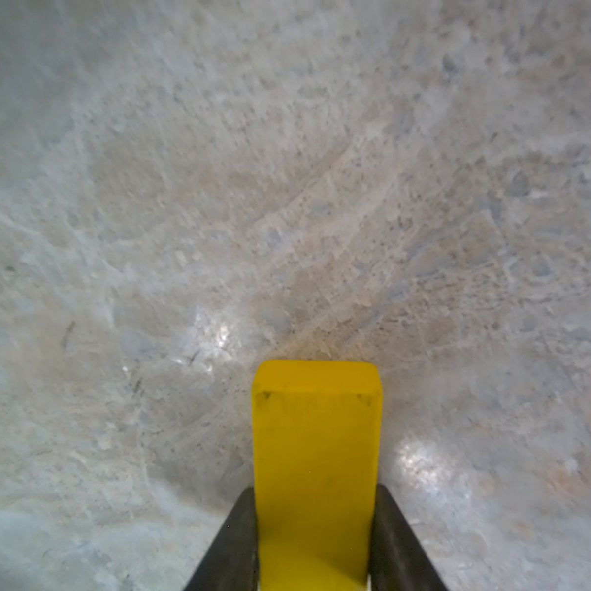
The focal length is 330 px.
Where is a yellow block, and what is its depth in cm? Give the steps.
Location: (294, 469)
Opposite edges: (254, 475), (377, 475)
Apparent size = 377 − 254 = 123 px
Physical size ≈ 2.8 cm
Distance = focal length × physical size ÷ apparent size = 330 × 2.8 ÷ 123 = 7.5 cm
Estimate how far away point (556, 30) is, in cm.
6.3
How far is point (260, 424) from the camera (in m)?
0.072
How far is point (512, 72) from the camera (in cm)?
6.5
